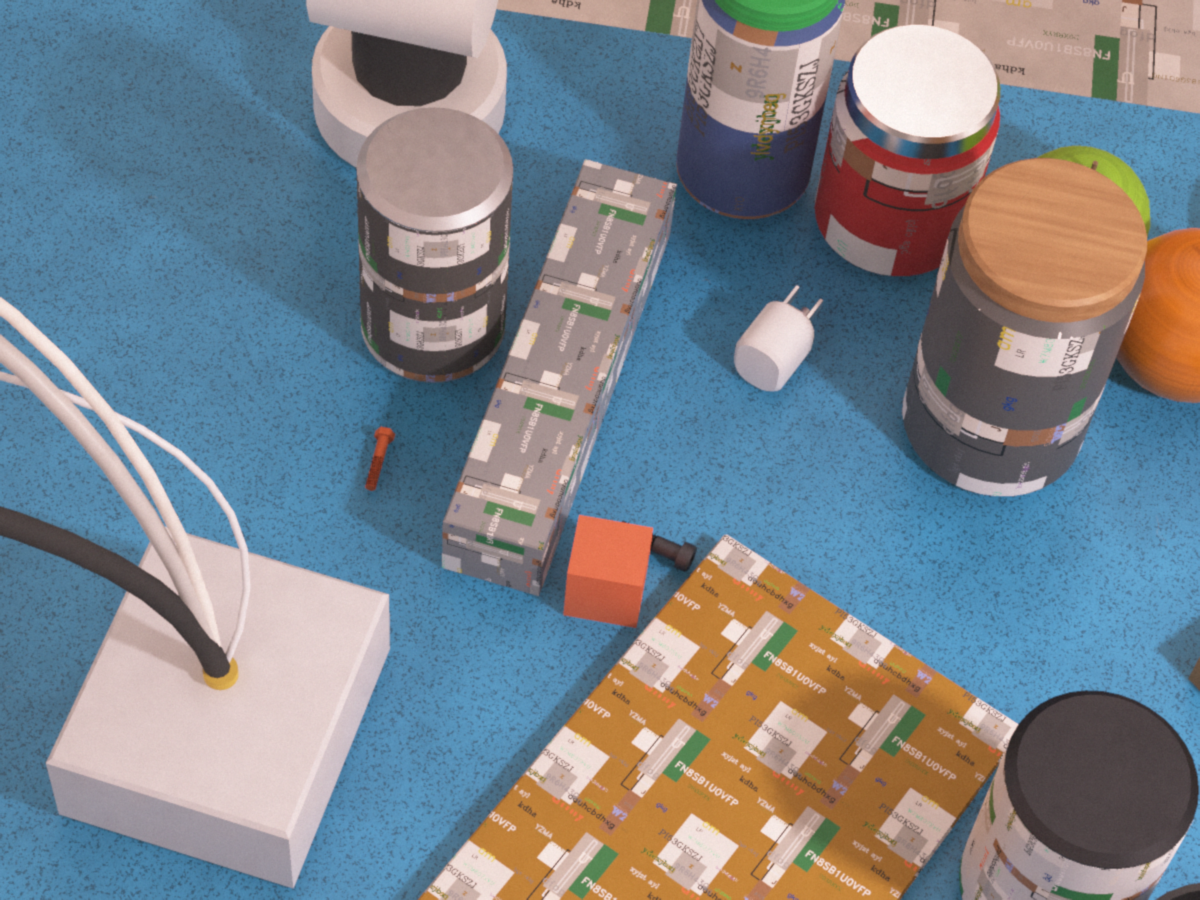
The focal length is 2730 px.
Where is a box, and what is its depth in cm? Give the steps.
Position in the image: (558, 379)
Endpoints: (508, 357), (611, 394)
Span in the image = sqrt((611 - 508)^2 + (394 - 357)^2) = 109 px
Real span: about 4.9 cm
Distance = focal length * real span / span in the image = 2730 * 4.9 / 109 = 122.7 cm
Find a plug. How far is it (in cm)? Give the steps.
Position in the image: (775, 343)
Endpoints: (747, 381), (803, 307)
Span in the image = sqrt((803 - 747)^2 + (381 - 307)^2) = 93 px
Real span: about 4.2 cm
Distance = focal length * real span / span in the image = 2730 * 4.2 / 93 = 123.3 cm
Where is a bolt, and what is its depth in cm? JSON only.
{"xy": [379, 456], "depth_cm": 120.5}
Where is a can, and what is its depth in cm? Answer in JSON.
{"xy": [1082, 804], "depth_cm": 101.9}
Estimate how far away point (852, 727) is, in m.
1.142
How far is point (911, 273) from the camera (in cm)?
127.4
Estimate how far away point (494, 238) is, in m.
1.160
